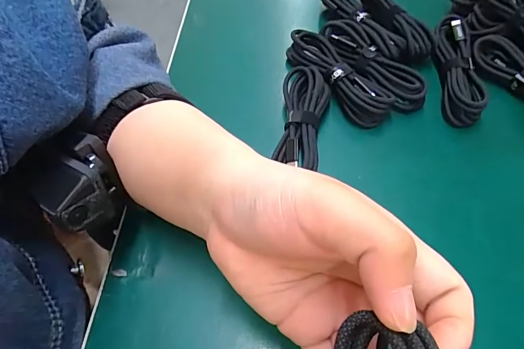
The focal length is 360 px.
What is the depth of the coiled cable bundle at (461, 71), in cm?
32.0
